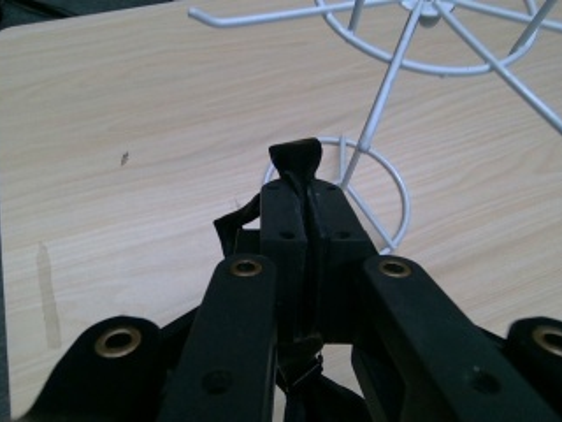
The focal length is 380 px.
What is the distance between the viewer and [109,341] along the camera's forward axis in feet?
0.202

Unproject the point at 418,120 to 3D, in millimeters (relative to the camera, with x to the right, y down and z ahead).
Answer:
(149, -98, 415)

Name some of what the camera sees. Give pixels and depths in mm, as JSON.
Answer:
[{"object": "strap", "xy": [295, 159], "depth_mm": 120}]

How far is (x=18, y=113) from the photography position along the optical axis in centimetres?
37.4

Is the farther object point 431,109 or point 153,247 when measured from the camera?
point 431,109

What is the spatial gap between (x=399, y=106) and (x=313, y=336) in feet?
1.255

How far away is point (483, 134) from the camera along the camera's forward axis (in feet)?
1.359

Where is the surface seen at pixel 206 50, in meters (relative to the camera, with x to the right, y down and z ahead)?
(-0.086, -0.186, 0.437)

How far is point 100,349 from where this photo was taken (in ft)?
0.194

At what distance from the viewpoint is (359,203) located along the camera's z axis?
0.356m

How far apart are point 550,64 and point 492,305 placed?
34.5 centimetres

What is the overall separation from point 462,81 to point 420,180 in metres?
0.160

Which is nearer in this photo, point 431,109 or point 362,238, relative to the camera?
point 362,238

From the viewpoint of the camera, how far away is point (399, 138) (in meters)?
0.401

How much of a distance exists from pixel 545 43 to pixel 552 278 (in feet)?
1.106

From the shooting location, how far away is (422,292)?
0.230 ft

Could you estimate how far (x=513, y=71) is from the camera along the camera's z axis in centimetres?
46.8

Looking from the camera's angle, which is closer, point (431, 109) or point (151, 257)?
point (151, 257)
